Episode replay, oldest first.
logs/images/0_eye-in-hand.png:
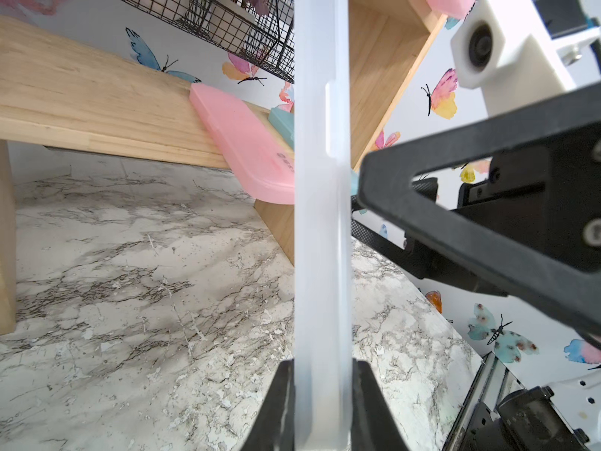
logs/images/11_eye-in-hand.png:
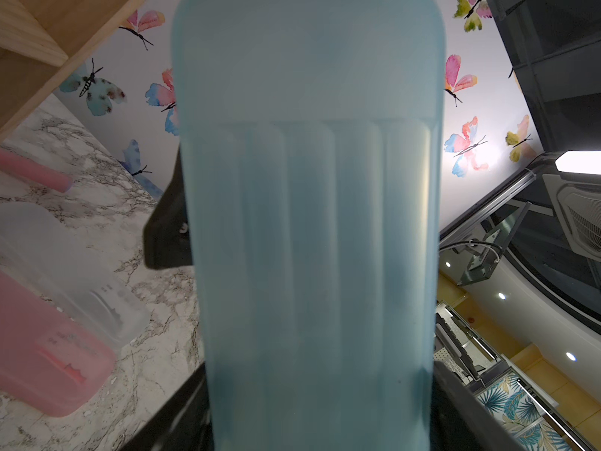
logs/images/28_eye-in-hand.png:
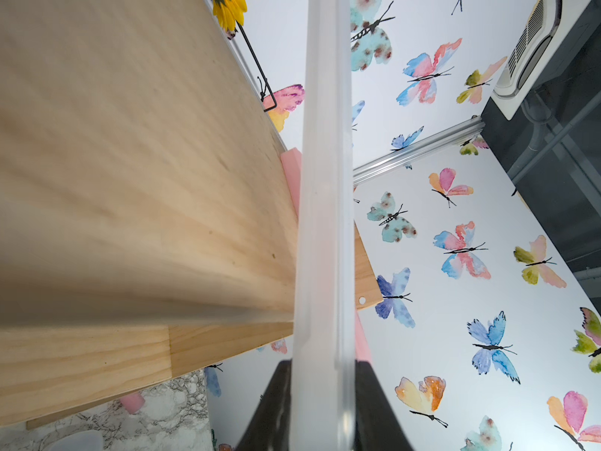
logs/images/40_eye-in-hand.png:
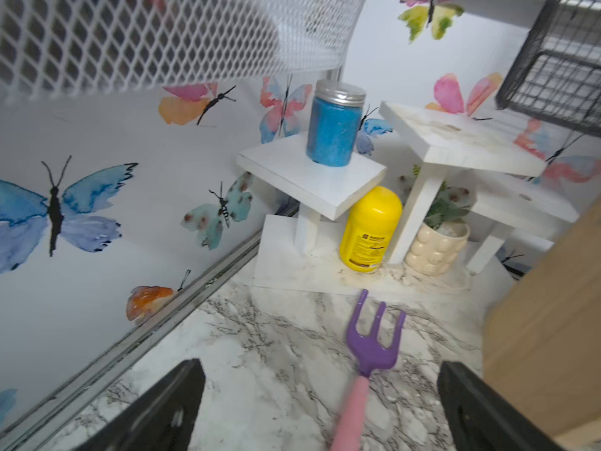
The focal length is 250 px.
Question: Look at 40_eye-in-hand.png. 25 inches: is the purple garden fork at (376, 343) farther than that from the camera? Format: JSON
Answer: {"value": false}

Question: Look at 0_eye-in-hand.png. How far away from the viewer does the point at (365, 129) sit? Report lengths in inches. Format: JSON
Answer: {"value_in": 15.4}

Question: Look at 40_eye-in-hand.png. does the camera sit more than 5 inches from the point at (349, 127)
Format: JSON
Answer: {"value": true}

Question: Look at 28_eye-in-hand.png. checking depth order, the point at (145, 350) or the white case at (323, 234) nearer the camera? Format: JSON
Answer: {"value": "white case at (323, 234)"}

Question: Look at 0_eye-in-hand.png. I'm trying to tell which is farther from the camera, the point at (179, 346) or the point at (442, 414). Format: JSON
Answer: {"value": "point at (442, 414)"}

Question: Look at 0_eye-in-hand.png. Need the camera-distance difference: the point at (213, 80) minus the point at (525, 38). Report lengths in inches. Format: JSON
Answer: {"value_in": 19.3}

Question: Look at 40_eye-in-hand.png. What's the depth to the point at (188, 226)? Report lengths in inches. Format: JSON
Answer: {"value_in": 15.8}

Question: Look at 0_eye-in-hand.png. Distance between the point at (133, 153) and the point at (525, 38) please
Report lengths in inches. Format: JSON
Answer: {"value_in": 10.3}

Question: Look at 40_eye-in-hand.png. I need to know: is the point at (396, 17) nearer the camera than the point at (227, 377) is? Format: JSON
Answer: {"value": false}

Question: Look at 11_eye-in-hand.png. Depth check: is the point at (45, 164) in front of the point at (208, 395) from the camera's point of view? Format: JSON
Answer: {"value": false}

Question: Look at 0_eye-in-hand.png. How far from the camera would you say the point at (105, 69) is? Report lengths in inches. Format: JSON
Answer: {"value_in": 11.3}

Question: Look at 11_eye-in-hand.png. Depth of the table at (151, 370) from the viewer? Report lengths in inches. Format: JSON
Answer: {"value_in": 14.9}

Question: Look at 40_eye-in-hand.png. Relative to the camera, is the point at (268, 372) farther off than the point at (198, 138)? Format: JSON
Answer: {"value": false}

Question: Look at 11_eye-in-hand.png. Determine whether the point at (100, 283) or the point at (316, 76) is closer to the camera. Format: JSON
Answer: {"value": "point at (316, 76)"}

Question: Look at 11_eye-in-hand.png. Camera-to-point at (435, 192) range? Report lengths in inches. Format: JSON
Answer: {"value_in": 2.7}

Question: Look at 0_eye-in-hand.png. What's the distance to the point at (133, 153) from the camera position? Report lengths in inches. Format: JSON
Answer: {"value_in": 8.7}

